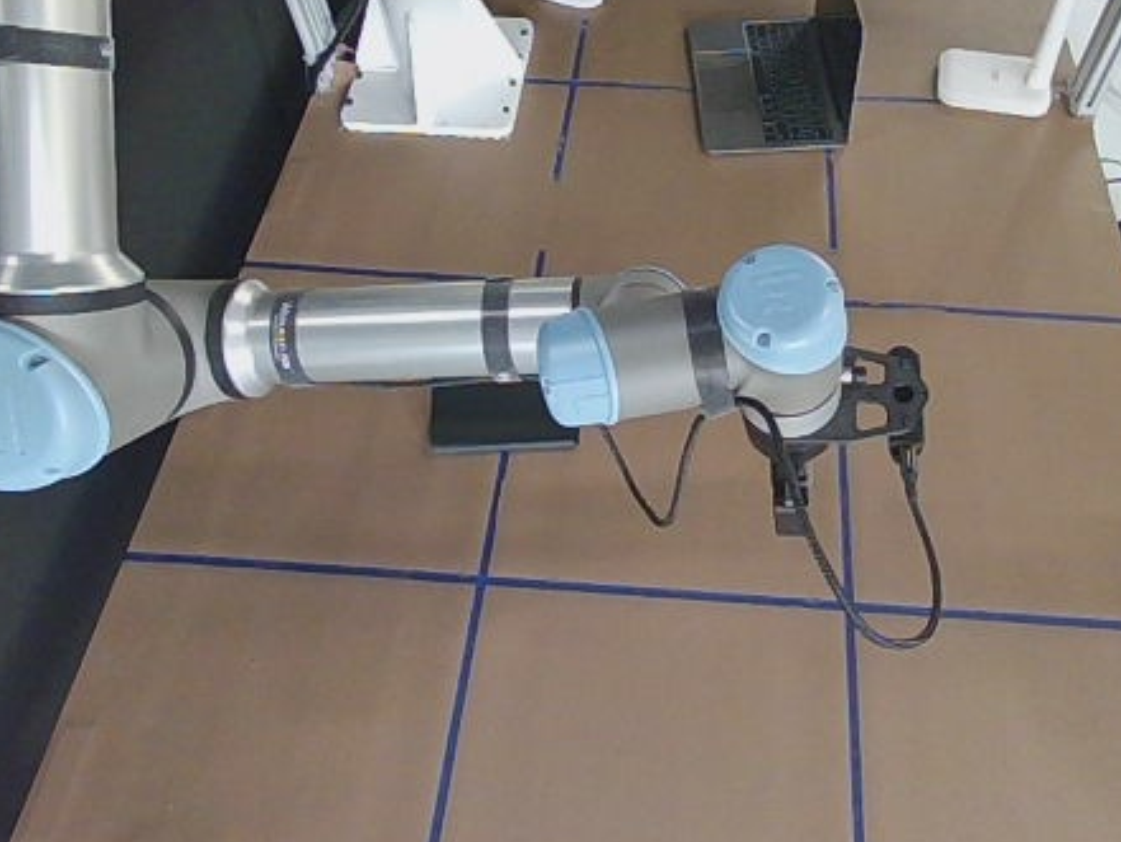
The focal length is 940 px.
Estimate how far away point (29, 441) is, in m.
0.57
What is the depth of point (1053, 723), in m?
0.94
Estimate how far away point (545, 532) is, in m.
1.06
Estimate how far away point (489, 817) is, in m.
0.89
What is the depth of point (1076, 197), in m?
1.35
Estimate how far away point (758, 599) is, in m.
1.01
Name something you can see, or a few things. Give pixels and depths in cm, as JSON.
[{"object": "white mounting pole", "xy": [433, 57], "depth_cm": 137.6}, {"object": "white desk lamp", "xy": [969, 80], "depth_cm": 145.3}]
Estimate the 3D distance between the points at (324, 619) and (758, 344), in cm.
68.3
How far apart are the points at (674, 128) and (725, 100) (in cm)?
9.5
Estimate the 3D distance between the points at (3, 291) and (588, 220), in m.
0.82
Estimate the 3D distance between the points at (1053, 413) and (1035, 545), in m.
0.18
